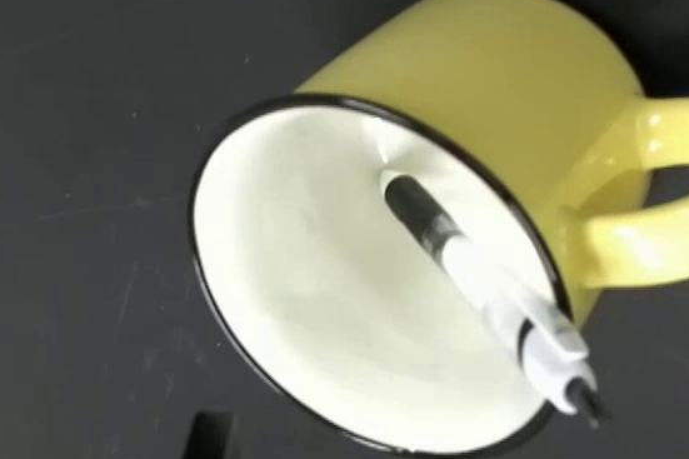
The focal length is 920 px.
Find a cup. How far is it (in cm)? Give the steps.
Pixel: (483, 100)
Endpoints: (346, 51), (578, 323)
Size in pixels = √((578 - 346)² + (323 - 51)²) = 358 px
Actual size ≈ 7.7 cm
Depth = focal length · actual size / size in pixels = 920 · 7.7 / 358 = 19.8 cm
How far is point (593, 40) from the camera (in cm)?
21.7
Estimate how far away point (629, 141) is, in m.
0.21
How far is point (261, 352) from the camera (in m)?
0.23
